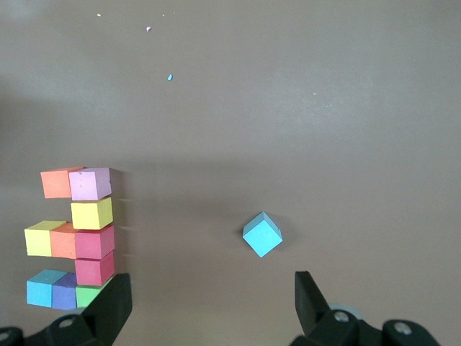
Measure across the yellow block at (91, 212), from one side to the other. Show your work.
Physical size ≈ 6.4 cm
Opposite edges: (90, 201), (94, 229)
Size in pixels = √((94 - 90)² + (229 - 201)²) = 28 px
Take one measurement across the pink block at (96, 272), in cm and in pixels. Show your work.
Physical size ≈ 6.2 cm
Opposite edges: (93, 259), (99, 285)
Size in pixels = √((99 - 93)² + (285 - 259)²) = 27 px
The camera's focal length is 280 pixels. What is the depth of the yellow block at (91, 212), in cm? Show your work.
Depth = focal length · physical size / size in pixels = 280 · 6.4 / 28 = 64.0 cm
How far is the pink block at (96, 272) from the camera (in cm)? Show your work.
Depth = focal length · physical size / size in pixels = 280 · 6.2 / 27 = 64.3 cm
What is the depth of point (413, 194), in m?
0.58
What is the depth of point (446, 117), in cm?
55.3
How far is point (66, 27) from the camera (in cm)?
60.3
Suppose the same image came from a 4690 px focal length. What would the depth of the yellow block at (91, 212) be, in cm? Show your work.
Depth = focal length · physical size / size in pixels = 4690 · 6.4 / 28 = 1072.0 cm
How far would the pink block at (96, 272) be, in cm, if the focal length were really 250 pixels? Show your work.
Depth = focal length · physical size / size in pixels = 250 · 6.2 / 27 = 57.4 cm
